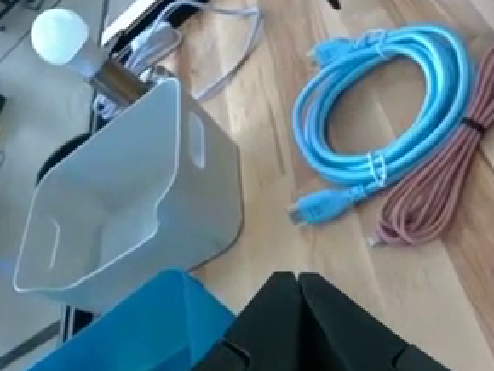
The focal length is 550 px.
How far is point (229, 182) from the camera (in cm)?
45.2
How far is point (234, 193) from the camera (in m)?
0.45
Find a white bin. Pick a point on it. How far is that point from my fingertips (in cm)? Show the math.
Where the fingertips would meet: pixel (305, 307), depth ~ 11.0 cm
White bin: pixel (135, 215), depth ~ 54.5 cm
Forward = object depth - fingertip depth = 54.5 - 11.0 = 43.5 cm
Right of the fingertips ~ -12.7 cm
Down from the fingertips ~ -1.5 cm
Straight-line distance = sqrt(forward**2 + right**2 + down**2) = sqrt(43.5**2 + (-12.7)**2 + (-1.5)**2) = 45.3 cm
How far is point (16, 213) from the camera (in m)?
3.11
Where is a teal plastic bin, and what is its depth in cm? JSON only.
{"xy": [135, 351], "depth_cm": 40.9}
